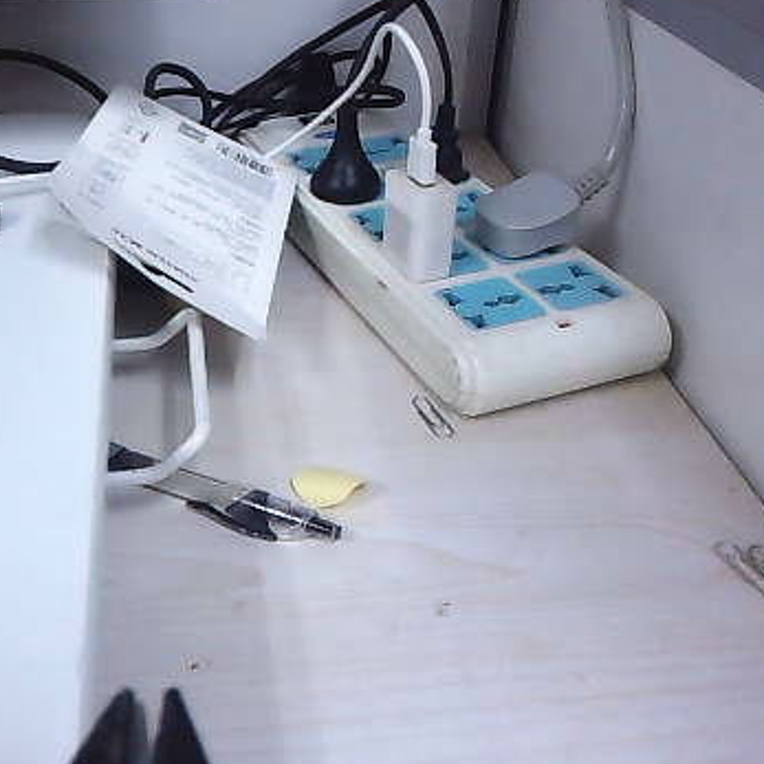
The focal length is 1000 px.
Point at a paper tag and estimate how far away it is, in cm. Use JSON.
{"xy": [181, 212], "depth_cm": 43.4}
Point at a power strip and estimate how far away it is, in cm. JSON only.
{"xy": [474, 278], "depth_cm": 43.8}
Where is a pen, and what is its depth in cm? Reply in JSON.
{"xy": [243, 505], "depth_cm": 35.9}
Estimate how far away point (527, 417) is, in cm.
40.9
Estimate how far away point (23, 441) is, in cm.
29.7
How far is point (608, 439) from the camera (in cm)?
39.6
